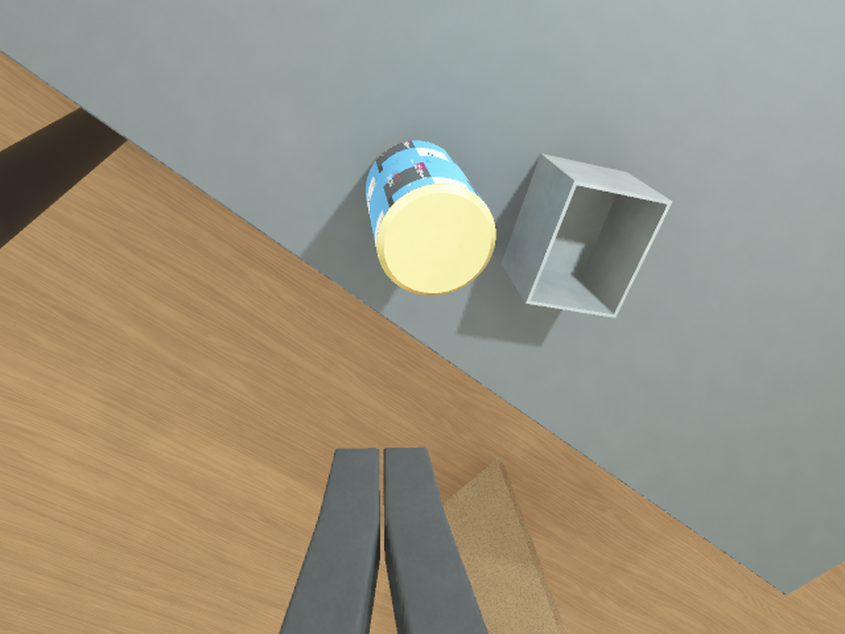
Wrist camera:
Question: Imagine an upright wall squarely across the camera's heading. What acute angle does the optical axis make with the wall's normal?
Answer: 58 deg

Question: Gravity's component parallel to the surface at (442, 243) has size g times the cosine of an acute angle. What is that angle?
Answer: 90 deg

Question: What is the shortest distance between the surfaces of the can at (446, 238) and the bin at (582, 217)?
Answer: 2.1 in

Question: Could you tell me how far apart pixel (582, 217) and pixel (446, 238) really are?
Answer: 6.9 in

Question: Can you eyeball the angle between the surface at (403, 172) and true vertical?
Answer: 0 deg

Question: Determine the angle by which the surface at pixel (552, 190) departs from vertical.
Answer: 0 deg

